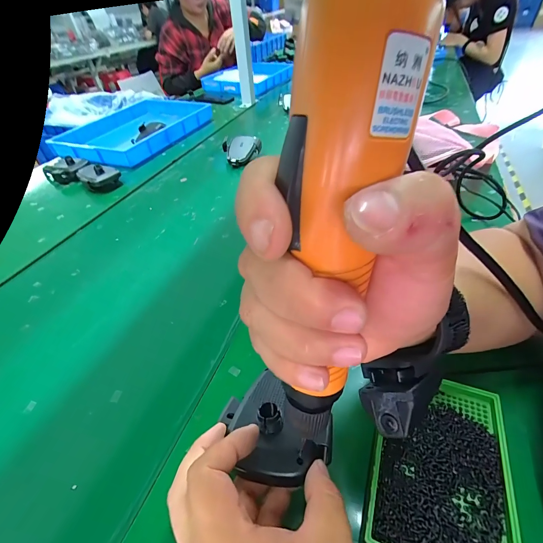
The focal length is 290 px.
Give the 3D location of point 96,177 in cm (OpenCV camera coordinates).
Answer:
(-38.0, -20.4, 62.6)

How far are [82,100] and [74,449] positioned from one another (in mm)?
1349

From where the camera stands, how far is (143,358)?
0.376m

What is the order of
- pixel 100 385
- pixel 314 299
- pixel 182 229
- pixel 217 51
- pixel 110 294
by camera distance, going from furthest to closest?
pixel 217 51 → pixel 182 229 → pixel 110 294 → pixel 100 385 → pixel 314 299

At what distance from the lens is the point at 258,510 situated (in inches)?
7.50

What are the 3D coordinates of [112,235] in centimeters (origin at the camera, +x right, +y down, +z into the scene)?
(-29.2, -6.7, 53.2)

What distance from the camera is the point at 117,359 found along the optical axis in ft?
1.206

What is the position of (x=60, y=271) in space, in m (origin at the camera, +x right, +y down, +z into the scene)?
(-0.339, 0.000, 0.465)

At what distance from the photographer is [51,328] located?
1.240 feet

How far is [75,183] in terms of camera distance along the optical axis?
676 millimetres

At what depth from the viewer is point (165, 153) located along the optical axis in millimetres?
763

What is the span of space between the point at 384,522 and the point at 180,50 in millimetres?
1581

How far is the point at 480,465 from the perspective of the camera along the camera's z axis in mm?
216

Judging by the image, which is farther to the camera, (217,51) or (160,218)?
(217,51)

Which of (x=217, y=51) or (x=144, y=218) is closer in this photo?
(x=144, y=218)

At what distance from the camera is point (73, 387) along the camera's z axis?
13.47 inches

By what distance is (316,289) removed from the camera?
0.105 m

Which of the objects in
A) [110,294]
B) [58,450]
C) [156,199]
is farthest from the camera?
[156,199]

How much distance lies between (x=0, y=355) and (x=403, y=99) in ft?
1.592

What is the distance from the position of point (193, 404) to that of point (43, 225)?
49.9 cm

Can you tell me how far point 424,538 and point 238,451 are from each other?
13.6cm
